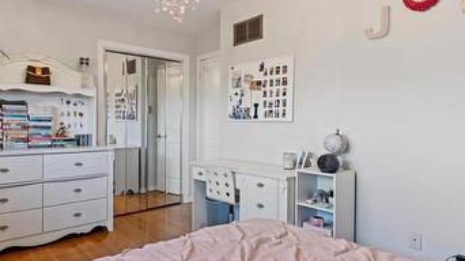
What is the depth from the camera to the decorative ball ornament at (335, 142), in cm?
253.1
